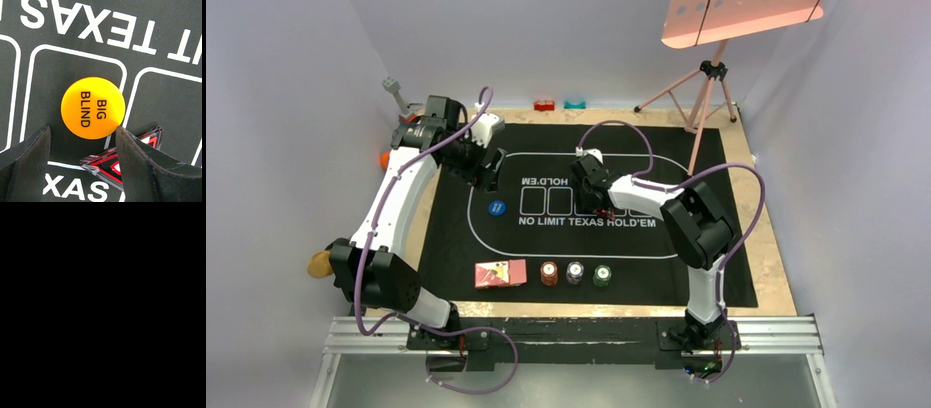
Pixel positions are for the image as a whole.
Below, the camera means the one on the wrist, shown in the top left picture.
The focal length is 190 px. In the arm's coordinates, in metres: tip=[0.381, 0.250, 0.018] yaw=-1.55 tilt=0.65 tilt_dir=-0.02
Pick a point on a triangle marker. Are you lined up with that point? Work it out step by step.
Triangle marker: at (106, 162)
Where the gripper would land if lowered vertically: (82, 138)
Error right in the image ≈ 0.019 m
Error up in the image ≈ -0.017 m
Image right, in the arm's axes = (cos(yaw), sin(yaw)) = (cos(-1.55), sin(-1.55)) = (0.021, -1.000)
Image up, in the arm's axes = (-sin(yaw), cos(yaw)) = (1.000, 0.021)
Move = error right × image right + error up × image up = 0.019 × (0.021, -1.000) + (-0.017) × (1.000, 0.021) = (-0.017, -0.019) m
Goal = tip + move = (0.381, 0.250) + (-0.017, -0.019) = (0.364, 0.231) m
Length of the move = √((-0.017)² + (-0.019)²) = 0.025 m
Lined up (within 0.02 m)? 0.025 ≥ 0.02, so no
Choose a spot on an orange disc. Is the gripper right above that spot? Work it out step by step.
Orange disc: at (92, 108)
Where the gripper would land if lowered vertically: (82, 138)
Error right in the image ≈ 0.008 m
Error up in the image ≈ 0.027 m
Image right, in the arm's axes = (cos(yaw), sin(yaw)) = (cos(-1.55), sin(-1.55)) = (0.021, -1.000)
Image up, in the arm's axes = (-sin(yaw), cos(yaw)) = (1.000, 0.021)
Move = error right × image right + error up × image up = 0.008 × (0.021, -1.000) + 0.027 × (1.000, 0.021) = (0.027, -0.007) m
Goal = tip + move = (0.381, 0.250) + (0.027, -0.007) = (0.408, 0.243) m
Length of the move = √(0.027² + (-0.007)²) = 0.028 m
Lined up (within 0.02 m)? 0.028 ≥ 0.02, so no
